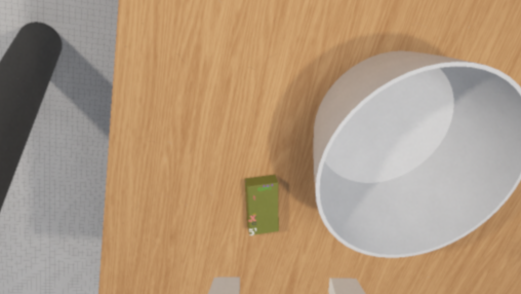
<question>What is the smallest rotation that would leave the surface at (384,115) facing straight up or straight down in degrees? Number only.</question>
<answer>0</answer>
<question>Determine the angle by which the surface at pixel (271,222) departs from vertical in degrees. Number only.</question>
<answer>90</answer>
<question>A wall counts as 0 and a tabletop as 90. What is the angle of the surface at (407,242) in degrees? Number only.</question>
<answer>13</answer>
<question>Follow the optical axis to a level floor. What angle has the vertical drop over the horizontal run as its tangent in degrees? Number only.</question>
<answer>58</answer>
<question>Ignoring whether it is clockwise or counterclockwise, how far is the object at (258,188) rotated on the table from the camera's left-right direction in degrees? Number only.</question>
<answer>88</answer>
